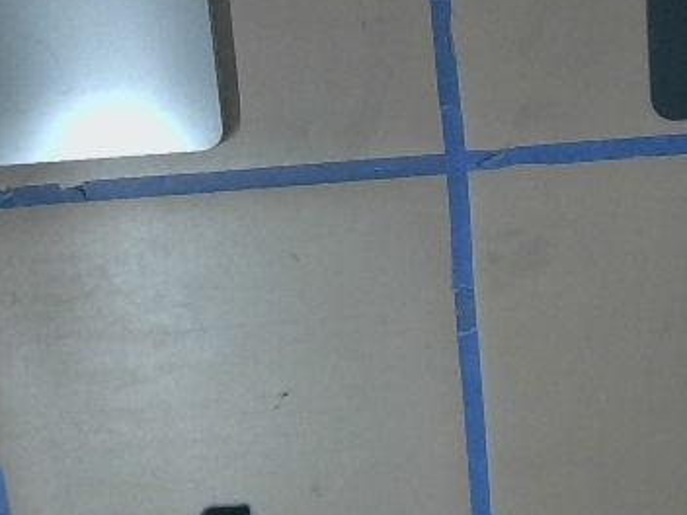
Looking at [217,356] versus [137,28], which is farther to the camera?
[217,356]

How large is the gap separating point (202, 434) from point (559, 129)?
235 mm

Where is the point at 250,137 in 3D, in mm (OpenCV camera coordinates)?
(-44, -57, 437)

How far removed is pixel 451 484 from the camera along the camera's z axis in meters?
0.467

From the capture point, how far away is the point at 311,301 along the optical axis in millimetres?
453

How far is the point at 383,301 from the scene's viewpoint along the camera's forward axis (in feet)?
1.470

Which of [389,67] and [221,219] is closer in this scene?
[389,67]

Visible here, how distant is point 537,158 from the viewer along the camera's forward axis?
420 mm

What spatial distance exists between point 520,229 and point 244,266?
0.443ft

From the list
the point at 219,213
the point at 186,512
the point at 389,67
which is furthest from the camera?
the point at 186,512

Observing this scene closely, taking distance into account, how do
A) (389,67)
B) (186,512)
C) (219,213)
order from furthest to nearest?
(186,512) > (219,213) > (389,67)

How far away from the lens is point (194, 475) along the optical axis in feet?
1.588

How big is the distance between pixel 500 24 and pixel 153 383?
24.6 cm

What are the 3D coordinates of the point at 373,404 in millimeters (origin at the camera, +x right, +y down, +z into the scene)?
(16, 73, 462)

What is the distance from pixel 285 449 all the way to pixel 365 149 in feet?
0.522

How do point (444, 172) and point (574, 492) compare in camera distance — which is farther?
point (574, 492)

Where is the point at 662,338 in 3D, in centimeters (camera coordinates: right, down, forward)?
(15.6, 4.0, 43.4)

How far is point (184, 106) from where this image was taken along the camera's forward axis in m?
0.430

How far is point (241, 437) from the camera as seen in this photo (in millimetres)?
476

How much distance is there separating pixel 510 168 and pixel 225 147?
0.136 metres

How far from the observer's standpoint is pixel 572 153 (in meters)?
0.417

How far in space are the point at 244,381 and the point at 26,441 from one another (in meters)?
0.118

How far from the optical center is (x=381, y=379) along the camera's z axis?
45.8 cm
